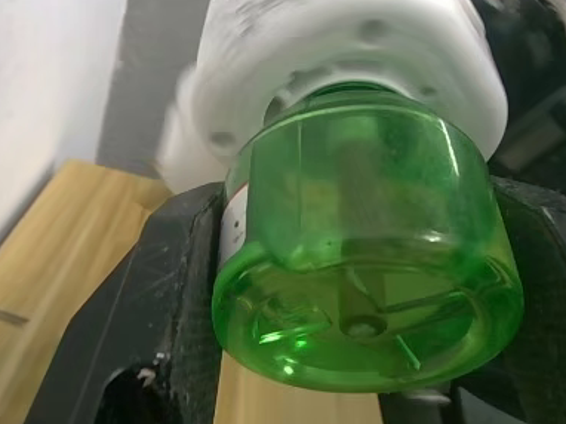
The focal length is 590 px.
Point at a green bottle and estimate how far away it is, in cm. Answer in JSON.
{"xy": [368, 280], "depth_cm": 7.1}
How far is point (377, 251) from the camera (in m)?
0.068
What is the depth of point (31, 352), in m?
0.351
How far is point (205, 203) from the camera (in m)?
0.083
